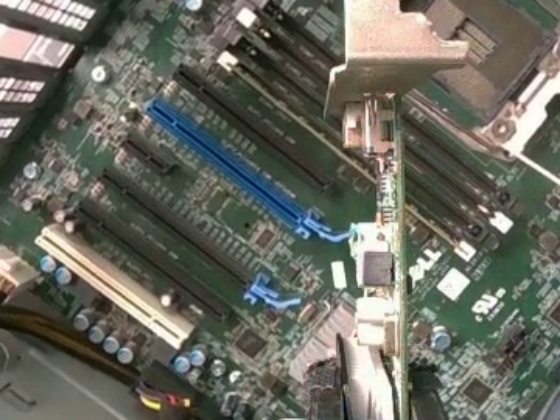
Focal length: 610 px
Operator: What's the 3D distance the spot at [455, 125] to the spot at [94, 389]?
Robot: 8.4 inches
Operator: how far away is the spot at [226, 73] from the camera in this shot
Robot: 11.5 inches
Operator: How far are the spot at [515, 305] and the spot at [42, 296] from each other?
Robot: 9.4 inches
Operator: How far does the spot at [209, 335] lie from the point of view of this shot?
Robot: 12.4 inches
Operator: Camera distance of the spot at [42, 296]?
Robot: 12.6 inches
